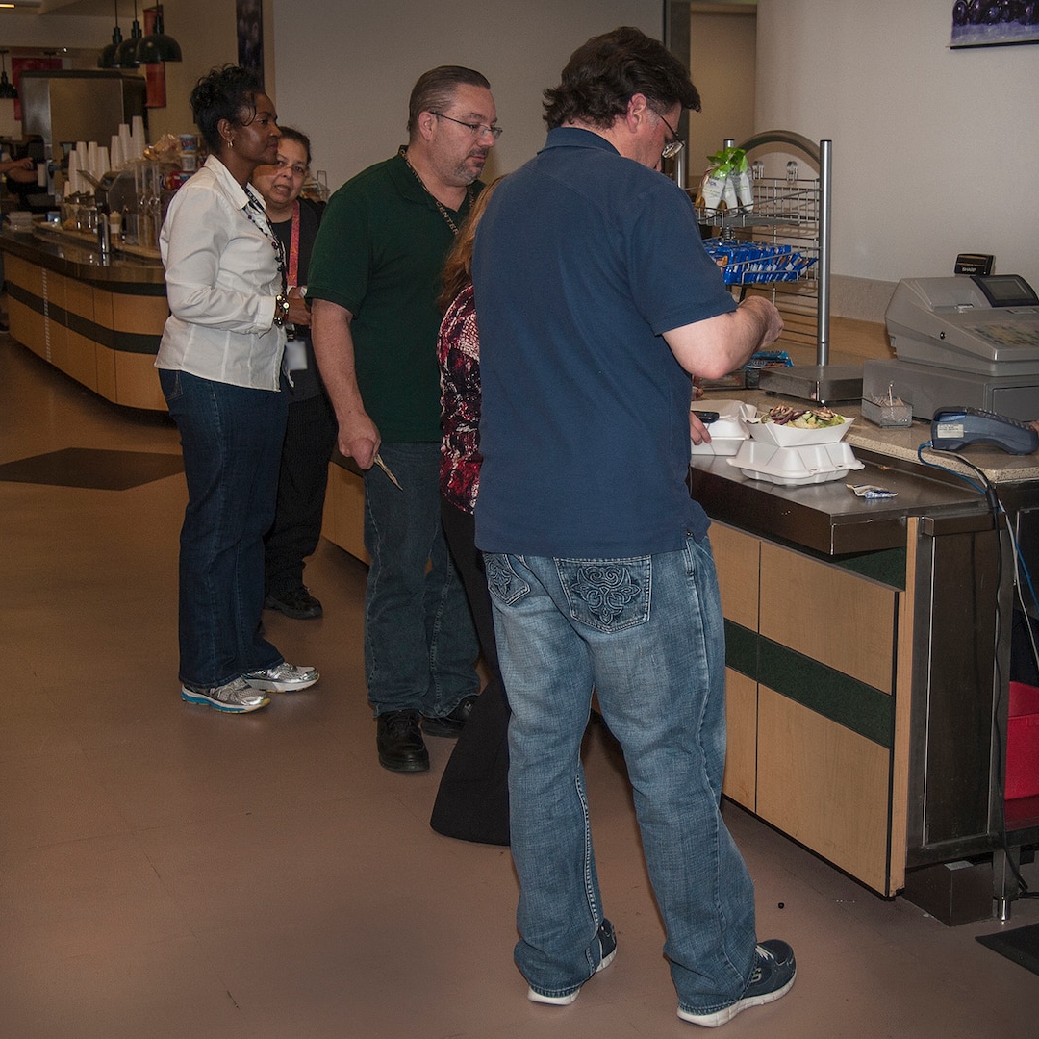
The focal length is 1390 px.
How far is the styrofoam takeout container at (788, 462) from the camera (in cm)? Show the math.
Opposite edges: (728, 462), (863, 464)
Actual size ≈ 24.8 cm
Apparent size = √((863 − 728)² + (464 − 462)²) = 135 px
Depth = focal length × actual size / apparent size = 1390 × 24.8 / 135 = 255.3 cm
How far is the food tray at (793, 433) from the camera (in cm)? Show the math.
Opposite edges: (747, 427), (850, 426)
Actual size ≈ 19.1 cm
Apparent size = √((850 − 747)² + (427 − 426)²) = 103 px
Depth = focal length × actual size / apparent size = 1390 × 19.1 / 103 = 257.8 cm
